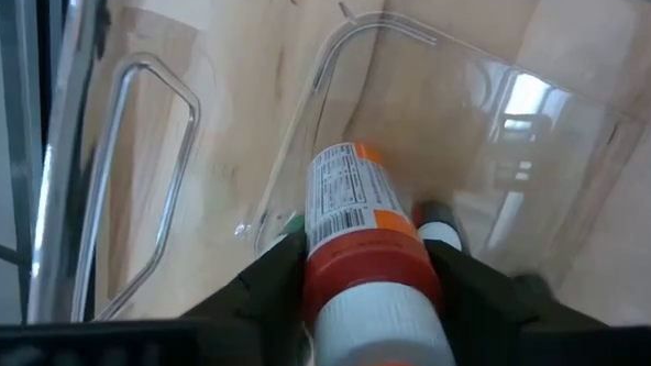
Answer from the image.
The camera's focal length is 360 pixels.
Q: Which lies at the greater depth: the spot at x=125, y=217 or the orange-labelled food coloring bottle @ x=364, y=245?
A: the spot at x=125, y=217
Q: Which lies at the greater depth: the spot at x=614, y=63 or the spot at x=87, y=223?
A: the spot at x=87, y=223
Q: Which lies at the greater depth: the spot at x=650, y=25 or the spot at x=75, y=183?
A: the spot at x=75, y=183
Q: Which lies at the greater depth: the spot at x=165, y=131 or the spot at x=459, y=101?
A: the spot at x=165, y=131
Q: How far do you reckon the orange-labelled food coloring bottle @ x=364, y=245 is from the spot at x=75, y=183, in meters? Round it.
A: 0.19 m
